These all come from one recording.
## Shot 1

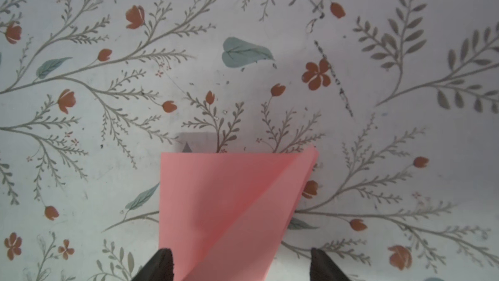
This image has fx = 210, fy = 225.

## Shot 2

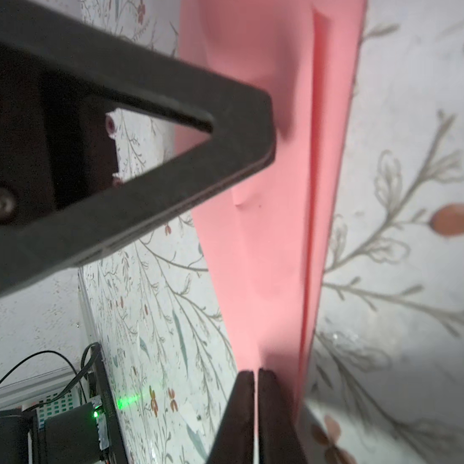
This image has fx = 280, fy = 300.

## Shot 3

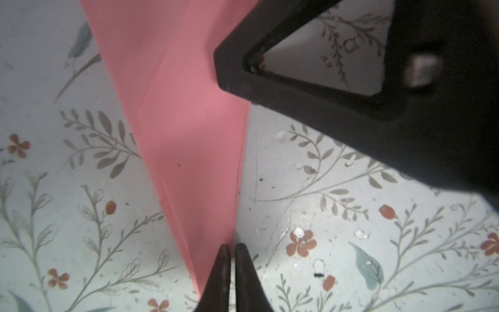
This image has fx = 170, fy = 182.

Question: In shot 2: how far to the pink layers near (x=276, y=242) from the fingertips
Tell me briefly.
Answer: Around 4.6 cm, I'd say.

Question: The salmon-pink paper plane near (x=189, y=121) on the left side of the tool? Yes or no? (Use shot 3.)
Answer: yes

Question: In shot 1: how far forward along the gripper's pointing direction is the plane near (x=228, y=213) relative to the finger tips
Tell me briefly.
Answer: Approx. 2.7 cm.

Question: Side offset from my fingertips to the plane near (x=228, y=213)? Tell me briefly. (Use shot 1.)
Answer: 0.6 cm left, roughly.

